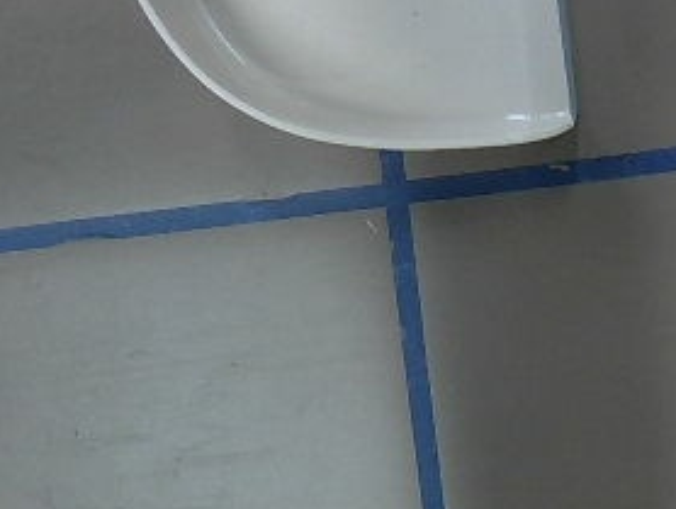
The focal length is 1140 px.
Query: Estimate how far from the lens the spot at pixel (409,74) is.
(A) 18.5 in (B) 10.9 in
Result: (A) 18.5 in
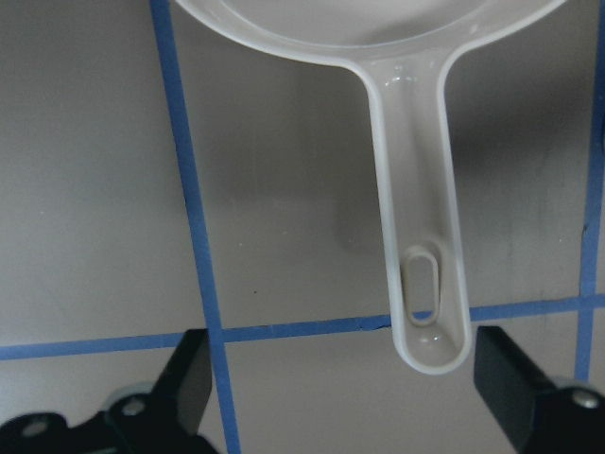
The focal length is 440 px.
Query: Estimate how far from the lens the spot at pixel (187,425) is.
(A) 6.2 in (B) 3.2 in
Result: (B) 3.2 in
